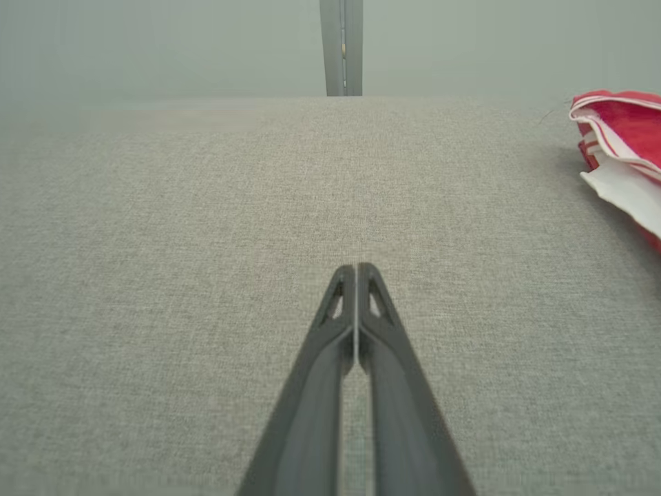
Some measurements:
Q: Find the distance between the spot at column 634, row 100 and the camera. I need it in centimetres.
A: 21.0cm
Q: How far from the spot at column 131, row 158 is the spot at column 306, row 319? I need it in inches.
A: 9.3in
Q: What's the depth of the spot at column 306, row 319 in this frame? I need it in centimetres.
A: 17.5cm
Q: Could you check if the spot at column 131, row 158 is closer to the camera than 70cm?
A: yep
